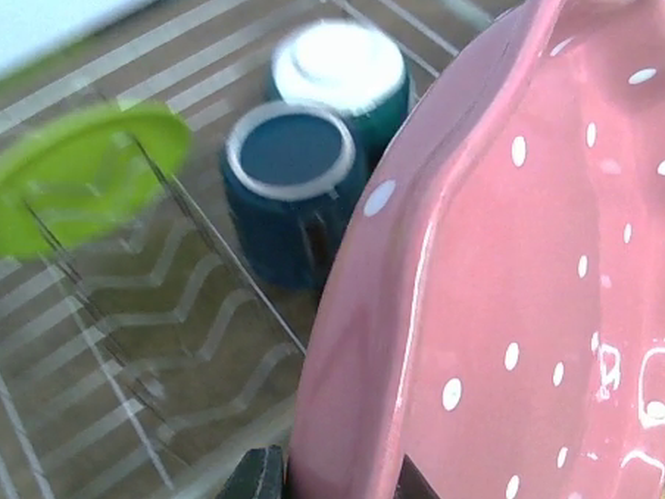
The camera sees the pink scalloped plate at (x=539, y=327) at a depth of 0.141 meters.
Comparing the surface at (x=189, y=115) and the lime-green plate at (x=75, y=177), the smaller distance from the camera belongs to the lime-green plate at (x=75, y=177).
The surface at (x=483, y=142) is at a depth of 0.075 meters.
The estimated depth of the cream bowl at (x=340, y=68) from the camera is 0.395 meters.
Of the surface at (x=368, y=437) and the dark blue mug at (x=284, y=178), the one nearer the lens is the surface at (x=368, y=437).
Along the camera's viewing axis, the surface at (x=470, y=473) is 0.124 meters out.
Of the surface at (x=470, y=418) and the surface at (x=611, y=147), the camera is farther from the surface at (x=611, y=147).
